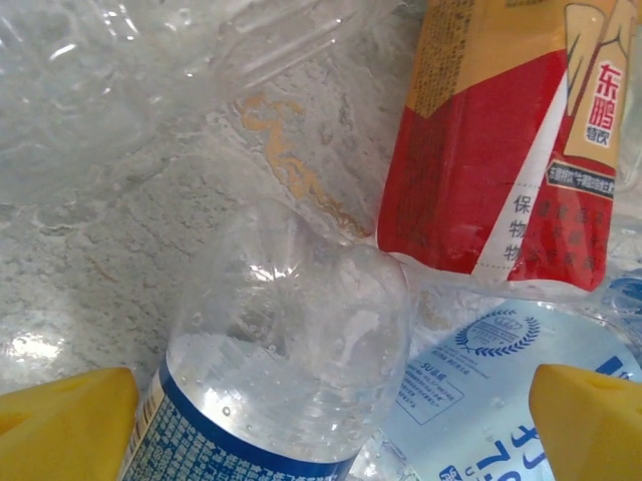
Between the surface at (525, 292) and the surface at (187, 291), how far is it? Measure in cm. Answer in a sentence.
The estimated distance from the surface at (525, 292) to the surface at (187, 291) is 9.6 centimeters.
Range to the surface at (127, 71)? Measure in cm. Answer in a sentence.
In camera coordinates, the surface at (127, 71) has a depth of 11.3 centimeters.
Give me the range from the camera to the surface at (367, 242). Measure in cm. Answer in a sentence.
From the lens, the surface at (367, 242) is about 14.4 centimeters away.
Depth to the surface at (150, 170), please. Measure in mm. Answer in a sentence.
The camera sees the surface at (150, 170) at a depth of 118 millimeters.
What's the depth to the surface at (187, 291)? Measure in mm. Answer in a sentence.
The surface at (187, 291) lies at roughly 121 millimeters from the camera.
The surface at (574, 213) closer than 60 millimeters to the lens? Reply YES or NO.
NO
